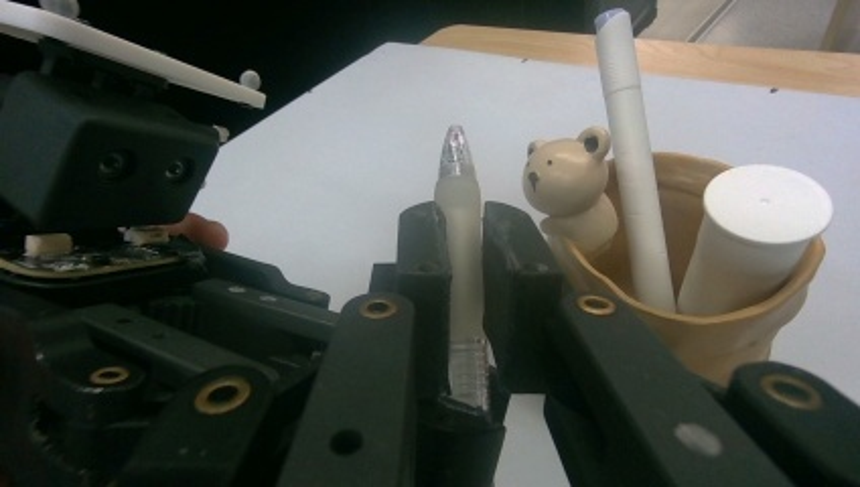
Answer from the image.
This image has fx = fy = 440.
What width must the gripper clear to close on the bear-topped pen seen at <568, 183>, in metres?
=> I'd say 0.025 metres.
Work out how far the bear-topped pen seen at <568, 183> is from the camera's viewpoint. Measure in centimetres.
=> 13.3 centimetres, roughly.
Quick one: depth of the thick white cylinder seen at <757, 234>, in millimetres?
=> I'd say 105 millimetres.
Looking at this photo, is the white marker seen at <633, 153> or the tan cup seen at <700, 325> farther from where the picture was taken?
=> The more distant is the white marker.
